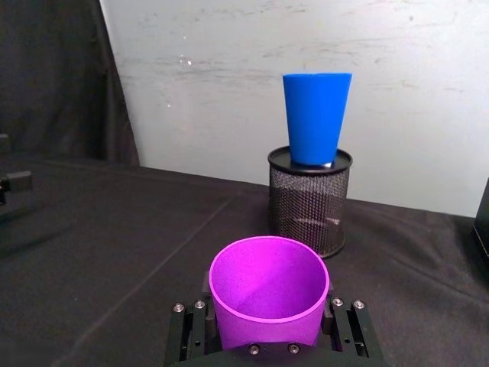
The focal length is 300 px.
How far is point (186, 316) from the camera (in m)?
0.137
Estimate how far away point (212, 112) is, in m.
0.793
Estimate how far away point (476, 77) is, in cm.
52.1
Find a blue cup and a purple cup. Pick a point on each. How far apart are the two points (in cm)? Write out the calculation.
Blue cup: at (315, 95), depth: about 25.6 cm
Purple cup: at (269, 282), depth: about 16.1 cm
Difference across the image: about 13.6 cm
Depth difference = 25.6 - 16.1 = 9.5 cm
Distance = sqrt(difference across the image^2 + depth difference^2) = sqrt(13.6^2 + 9.5^2) = 16.6 cm
